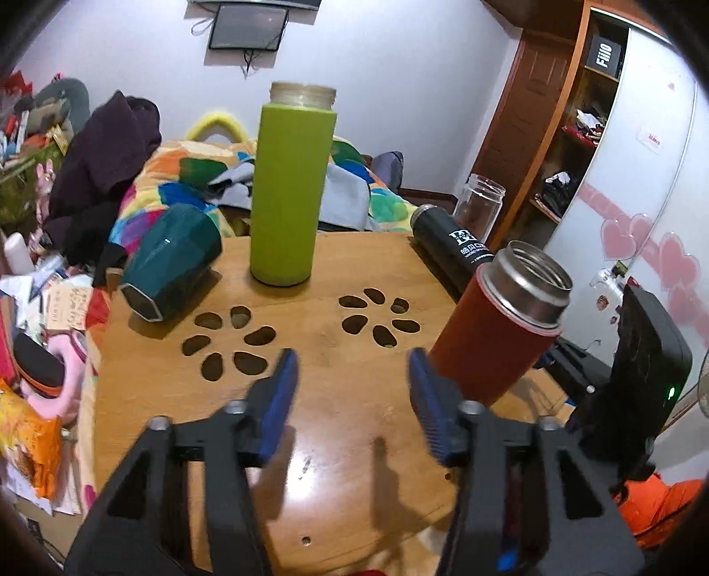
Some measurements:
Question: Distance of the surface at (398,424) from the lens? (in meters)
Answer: 0.172

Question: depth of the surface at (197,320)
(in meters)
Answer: 0.201

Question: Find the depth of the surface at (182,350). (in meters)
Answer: 0.175

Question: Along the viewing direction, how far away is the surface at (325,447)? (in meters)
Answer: 0.149

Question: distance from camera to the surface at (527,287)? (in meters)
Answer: 0.107

